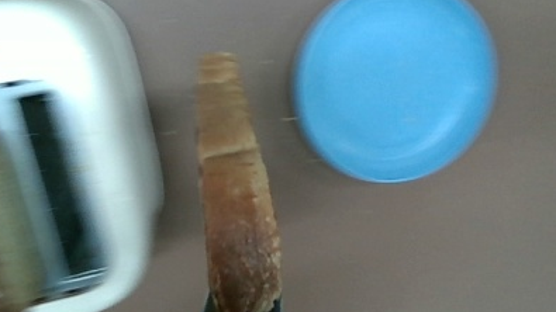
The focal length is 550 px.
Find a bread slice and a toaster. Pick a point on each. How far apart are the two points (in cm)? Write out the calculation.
Bread slice: at (238, 212), depth ~ 13.7 cm
Toaster: at (33, 63), depth ~ 33.2 cm
Gap across the image ~ 14.9 cm
Depth gap = 33.2 - 13.7 = 19.5 cm
Straight-line distance = sqrt(gap across the image**2 + depth gap**2) = sqrt(14.9**2 + 19.5**2) = 24.5 cm
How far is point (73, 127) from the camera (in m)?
0.344
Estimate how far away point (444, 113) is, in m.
0.558
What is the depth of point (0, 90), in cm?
33.5
